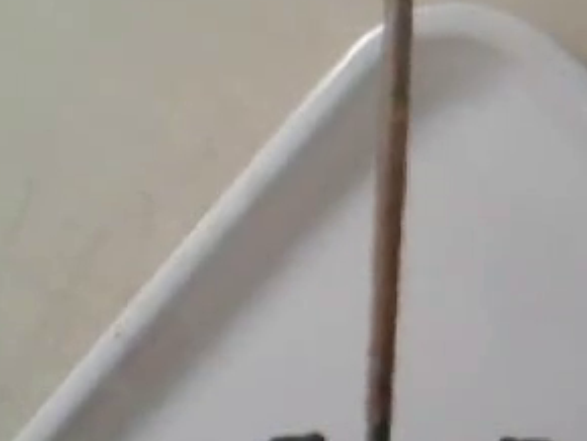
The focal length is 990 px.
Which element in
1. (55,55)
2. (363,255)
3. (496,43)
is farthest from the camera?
(55,55)

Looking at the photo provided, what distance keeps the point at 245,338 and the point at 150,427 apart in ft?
0.115

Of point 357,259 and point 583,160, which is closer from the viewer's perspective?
point 583,160

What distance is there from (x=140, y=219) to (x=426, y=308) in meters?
0.072

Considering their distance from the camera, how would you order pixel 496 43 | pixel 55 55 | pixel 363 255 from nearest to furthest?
1. pixel 496 43
2. pixel 363 255
3. pixel 55 55

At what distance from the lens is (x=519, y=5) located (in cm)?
20.3

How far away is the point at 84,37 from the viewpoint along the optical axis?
24.1cm

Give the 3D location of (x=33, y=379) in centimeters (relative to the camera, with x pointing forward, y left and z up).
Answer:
(25.9, 6.5, -4.0)

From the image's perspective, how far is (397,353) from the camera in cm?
22.2

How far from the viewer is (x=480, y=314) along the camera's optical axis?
214mm

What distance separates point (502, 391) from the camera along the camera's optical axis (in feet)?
0.703

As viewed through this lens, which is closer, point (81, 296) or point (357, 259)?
point (357, 259)

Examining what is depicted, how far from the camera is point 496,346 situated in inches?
8.40

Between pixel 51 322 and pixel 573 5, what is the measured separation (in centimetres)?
14.6

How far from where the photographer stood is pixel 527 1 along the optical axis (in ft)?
0.663

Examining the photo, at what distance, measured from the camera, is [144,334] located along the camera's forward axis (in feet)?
0.785

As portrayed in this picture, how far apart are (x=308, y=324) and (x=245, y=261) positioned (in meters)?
0.020

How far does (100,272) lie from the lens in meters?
0.248

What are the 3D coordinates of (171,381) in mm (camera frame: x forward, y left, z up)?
(244, 29, -39)

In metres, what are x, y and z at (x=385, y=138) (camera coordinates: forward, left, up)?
(0.215, -0.020, 0.018)

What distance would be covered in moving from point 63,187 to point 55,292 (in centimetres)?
2.6

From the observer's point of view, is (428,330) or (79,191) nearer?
(428,330)
